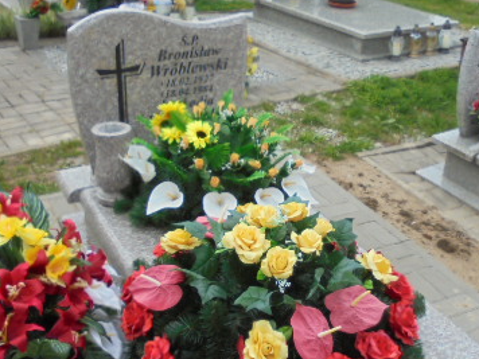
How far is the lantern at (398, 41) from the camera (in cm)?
585.1
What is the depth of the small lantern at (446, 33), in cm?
613.7
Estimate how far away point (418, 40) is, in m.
5.922
